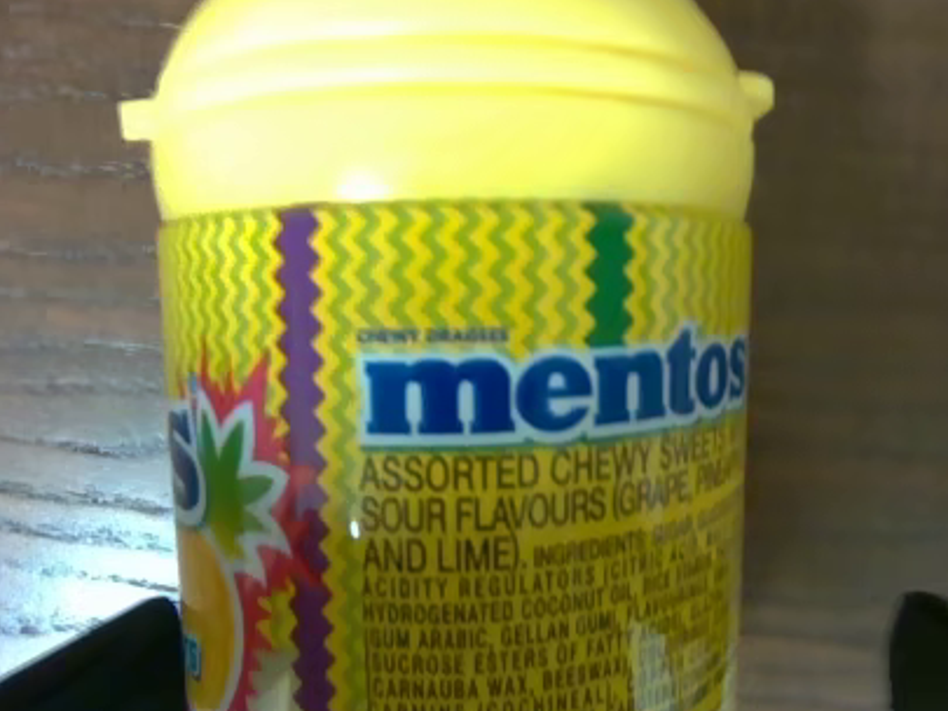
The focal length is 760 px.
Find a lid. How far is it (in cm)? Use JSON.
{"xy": [312, 26], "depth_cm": 5.4}
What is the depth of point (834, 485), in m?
0.11
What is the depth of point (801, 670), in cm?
11.5
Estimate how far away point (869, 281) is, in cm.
10.7
